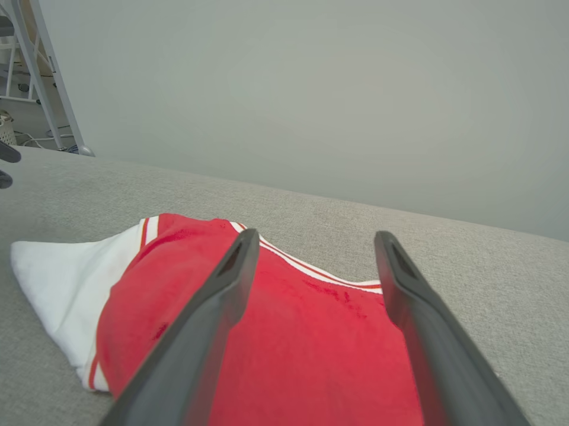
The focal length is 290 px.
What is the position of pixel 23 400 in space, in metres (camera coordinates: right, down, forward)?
(-0.149, 0.107, 0.168)

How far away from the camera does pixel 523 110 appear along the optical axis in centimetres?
43.1

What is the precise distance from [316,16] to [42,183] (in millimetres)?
456

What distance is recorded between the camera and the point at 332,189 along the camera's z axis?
615mm

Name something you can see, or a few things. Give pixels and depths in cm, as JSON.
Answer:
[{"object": "plain pale wall", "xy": [343, 89], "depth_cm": 50.5}]

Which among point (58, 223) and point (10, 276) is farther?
point (58, 223)

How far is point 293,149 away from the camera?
1.958 feet

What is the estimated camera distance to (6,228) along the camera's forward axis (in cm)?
29.3

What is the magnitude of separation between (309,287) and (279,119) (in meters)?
0.424

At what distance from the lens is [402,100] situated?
48.3cm

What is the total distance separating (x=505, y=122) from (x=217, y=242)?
0.497m

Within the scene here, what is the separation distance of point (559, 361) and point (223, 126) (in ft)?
2.020

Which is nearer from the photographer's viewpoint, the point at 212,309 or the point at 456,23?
the point at 212,309

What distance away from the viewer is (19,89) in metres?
2.210

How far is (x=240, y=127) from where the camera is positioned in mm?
610

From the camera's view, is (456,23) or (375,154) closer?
(456,23)

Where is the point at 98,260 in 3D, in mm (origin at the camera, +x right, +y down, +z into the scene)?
(-148, 38, 240)

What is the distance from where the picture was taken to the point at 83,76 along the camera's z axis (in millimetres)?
673
